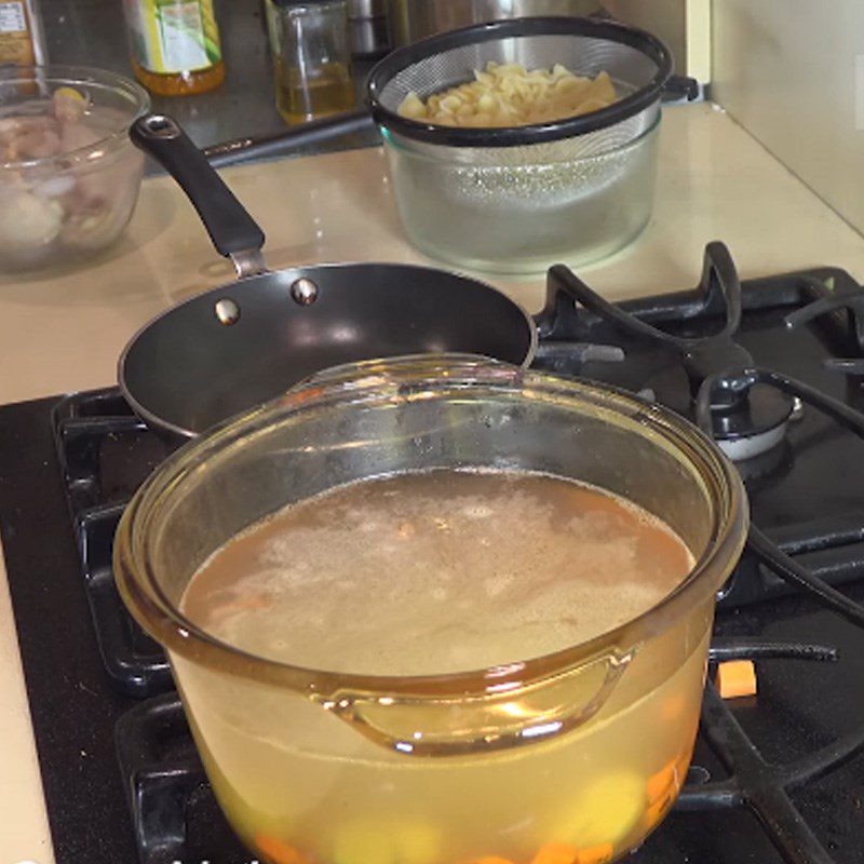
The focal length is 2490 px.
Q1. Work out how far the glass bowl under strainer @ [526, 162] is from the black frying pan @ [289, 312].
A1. Approx. 0.18 meters.

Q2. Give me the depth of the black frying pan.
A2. Approx. 1.40 meters.

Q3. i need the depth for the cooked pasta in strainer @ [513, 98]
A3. Approx. 1.57 meters.

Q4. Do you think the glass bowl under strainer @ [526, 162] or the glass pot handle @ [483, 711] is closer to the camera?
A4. The glass pot handle.

